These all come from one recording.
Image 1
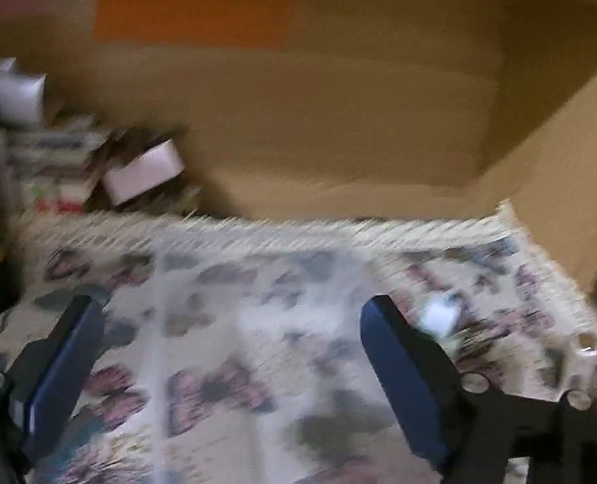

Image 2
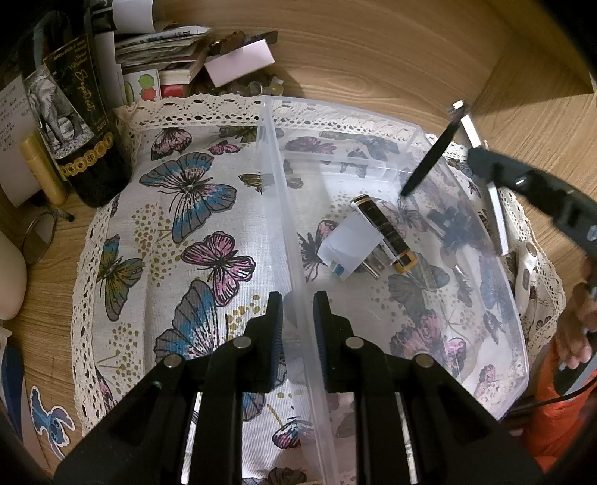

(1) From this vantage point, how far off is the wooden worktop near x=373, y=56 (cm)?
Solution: 25.3 cm
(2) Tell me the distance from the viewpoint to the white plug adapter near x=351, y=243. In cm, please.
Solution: 14.4 cm
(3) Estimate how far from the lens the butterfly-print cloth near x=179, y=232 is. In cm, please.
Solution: 16.2 cm
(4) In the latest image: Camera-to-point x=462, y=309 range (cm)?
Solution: 17.7 cm
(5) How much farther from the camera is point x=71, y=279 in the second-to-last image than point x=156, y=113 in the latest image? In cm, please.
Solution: 15.6 cm
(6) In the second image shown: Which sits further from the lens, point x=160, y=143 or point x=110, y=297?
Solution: Point x=160, y=143
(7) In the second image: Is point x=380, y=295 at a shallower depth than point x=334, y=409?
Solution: Nope
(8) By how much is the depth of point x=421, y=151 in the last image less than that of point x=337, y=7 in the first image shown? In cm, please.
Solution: 18.9 cm
